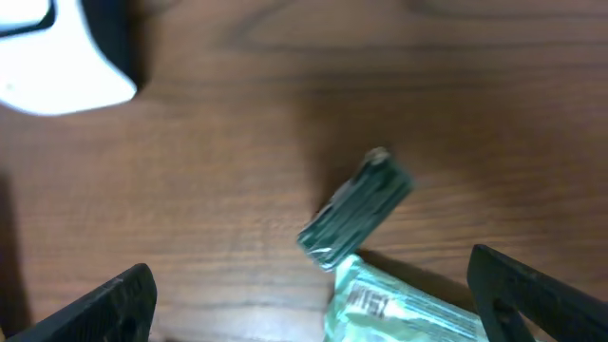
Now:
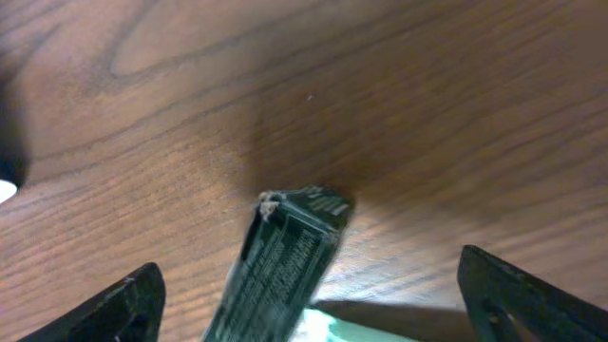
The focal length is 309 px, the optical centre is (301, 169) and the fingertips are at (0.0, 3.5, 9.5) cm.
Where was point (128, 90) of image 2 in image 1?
[249, 57]
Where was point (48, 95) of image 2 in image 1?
[181, 39]
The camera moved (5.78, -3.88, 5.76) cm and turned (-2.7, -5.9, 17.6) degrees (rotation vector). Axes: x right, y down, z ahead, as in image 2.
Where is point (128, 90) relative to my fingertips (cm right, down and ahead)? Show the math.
Same point in image 1: (249, 57)
Lens distortion: small
With the camera's turn undone = (249, 57) rotated by (2.7, 5.9, -17.6) degrees = (247, 59)
Disparity in x = 247 - 128 = 119 px
Pixels from centre = 247 - 301 = -54 px
Depth = (focal length · move right - pixels from centre · move ahead) / disparity = (309 · 5.78 - (-54) · 5.76) / 119 = (1786.02 - (-311.04)) / 119 = 2097.06 / 119 = 17.6 cm
Right of the camera = (x - centre x) · depth / focal length = (128 - 301) · 17.6 / 309 = -9.9 cm
Down from the camera = (y - centre y) · depth / focal length = (90 - 169) · 17.6 / 309 = -4.5 cm
Offset = (right, down, depth) - fingertips = (-9.9, -4.5, 17.6) - (0.0, 3.5, 9.5) = (-9.9, -8.0, 8.1) cm
Between the fingers? no
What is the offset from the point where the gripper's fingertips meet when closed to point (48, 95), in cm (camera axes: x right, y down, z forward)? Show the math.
Same point in image 1: (181, 39)
Lens distortion: small
With the camera's turn undone = (181, 39) rotated by (2.7, 5.9, -17.6) degrees = (180, 64)
Disparity in x = 180 - 48 = 132 px
Pixels from centre = 180 - 301 = -121 px
Depth = (focal length · move right - pixels from centre · move ahead) / disparity = (309 · 5.78 - (-121) · 5.76) / 132 = (1786.02 - (-696.96)) / 132 = 2482.98 / 132 = 18.8 cm
Right of the camera = (x - centre x) · depth / focal length = (48 - 301) · 18.8 / 309 = -15.4 cm
Down from the camera = (y - centre y) · depth / focal length = (95 - 169) · 18.8 / 309 = -4.5 cm
Offset = (right, down, depth) - fingertips = (-15.4, -4.5, 18.8) - (0.0, 3.5, 9.5) = (-15.4, -8.0, 9.3) cm
Between the fingers? no
